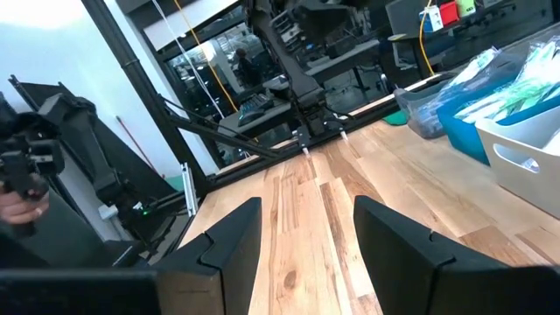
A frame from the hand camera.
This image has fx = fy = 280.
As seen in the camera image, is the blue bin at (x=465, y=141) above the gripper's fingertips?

yes

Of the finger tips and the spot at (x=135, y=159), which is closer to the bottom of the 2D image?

the finger tips

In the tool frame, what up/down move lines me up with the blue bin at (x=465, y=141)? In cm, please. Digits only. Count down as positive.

6.6

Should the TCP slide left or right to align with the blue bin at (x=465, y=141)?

right

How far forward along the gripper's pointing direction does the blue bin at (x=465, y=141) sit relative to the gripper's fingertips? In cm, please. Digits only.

29.5

